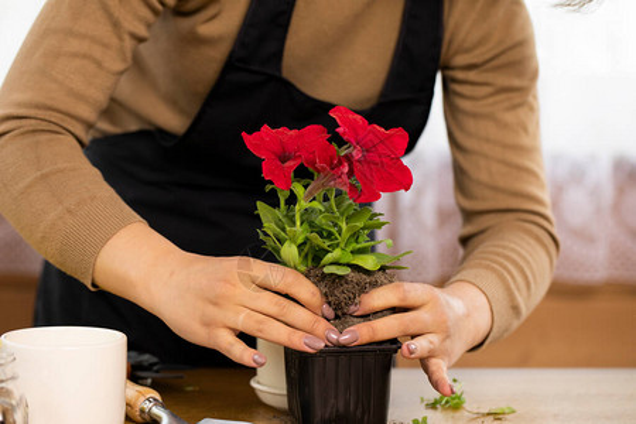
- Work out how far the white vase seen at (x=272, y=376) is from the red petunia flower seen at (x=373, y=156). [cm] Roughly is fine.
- About 23 cm.
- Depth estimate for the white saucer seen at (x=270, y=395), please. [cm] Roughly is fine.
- About 101 cm.
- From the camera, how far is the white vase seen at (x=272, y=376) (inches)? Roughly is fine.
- About 40 in.
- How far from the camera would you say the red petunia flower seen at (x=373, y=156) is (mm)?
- About 900 mm.
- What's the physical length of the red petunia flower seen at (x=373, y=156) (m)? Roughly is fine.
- About 0.08 m.
